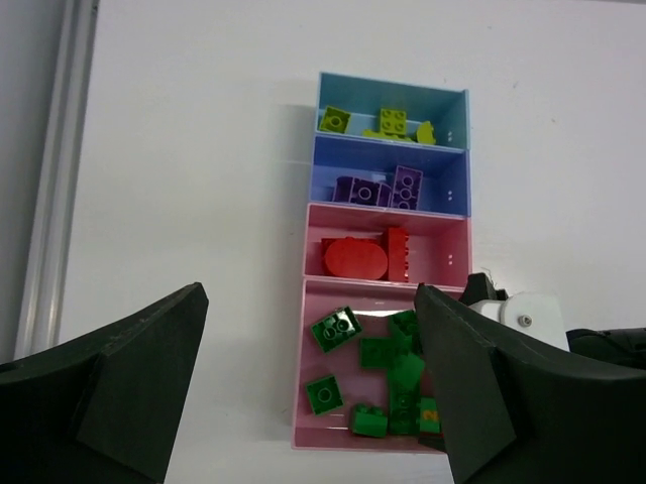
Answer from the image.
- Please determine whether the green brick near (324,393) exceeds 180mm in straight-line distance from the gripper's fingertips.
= yes
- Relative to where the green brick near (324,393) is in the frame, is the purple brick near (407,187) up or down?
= up
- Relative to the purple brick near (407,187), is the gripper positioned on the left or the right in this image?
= left
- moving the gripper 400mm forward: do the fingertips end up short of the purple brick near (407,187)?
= no
